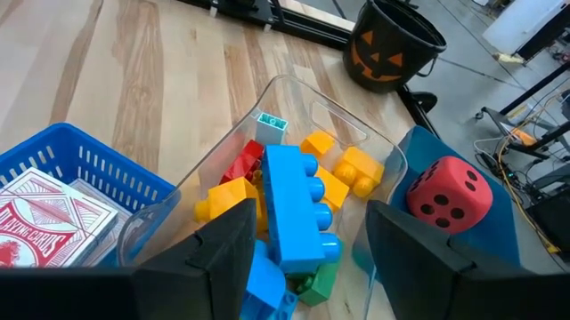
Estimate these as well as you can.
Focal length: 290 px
If the long blue brick @ (305, 248) were moved slightly rightward in the frame, would it get farther from the red die @ (450, 195) in the image?
(A) no (B) yes
(A) no

With a gradient filter shading the upper part of the frame, which of the red die @ (450, 195) or the green brick @ (315, 289) receives heavier shading?
(A) the green brick (B) the red die
(B) the red die

If a loop walks image rows from top to bottom, which of the long blue brick @ (305, 248) or the yellow brick @ (317, 143) does it hit first?
(A) the long blue brick (B) the yellow brick
(B) the yellow brick

Counting items across the picture from one side, which side, left or right, should you count from for the red die @ (450, 195) to be counted after the long blue brick @ (305, 248)?
(A) right (B) left
(B) left

Applying a synthetic depth-of-field filter focused right near the lens, which would lose less detail, the red die @ (450, 195) or the long blue brick @ (305, 248)?
(A) the long blue brick (B) the red die
(A) the long blue brick

